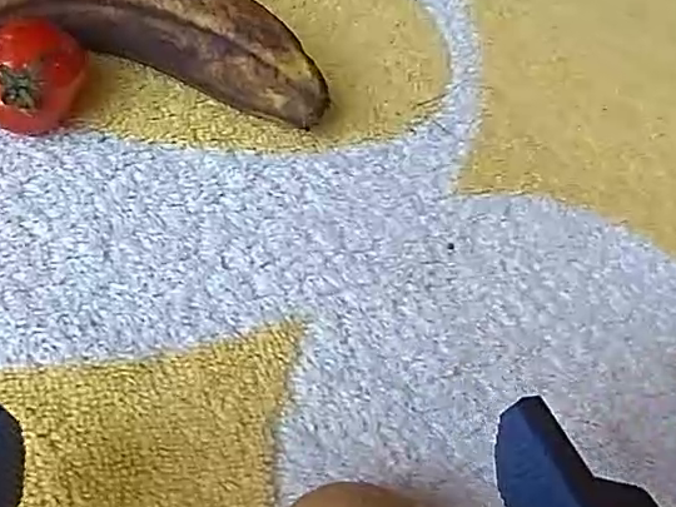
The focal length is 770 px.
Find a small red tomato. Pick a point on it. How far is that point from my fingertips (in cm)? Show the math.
Where the fingertips would meet: at (257, 407), depth ≈ 13.1 cm
Small red tomato: at (26, 66), depth ≈ 17.0 cm
Forward = object depth - fingertip depth = 17.0 - 13.1 = 3.9 cm
Right of the fingertips ≈ -5.3 cm
Down from the fingertips ≈ -6.7 cm
Distance = √(forward² + right² + down²) = √(3.9² + (-5.3)² + (-6.7)²) = 9.4 cm
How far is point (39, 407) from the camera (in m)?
0.141
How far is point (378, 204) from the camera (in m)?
0.196
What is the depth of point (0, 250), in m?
0.162
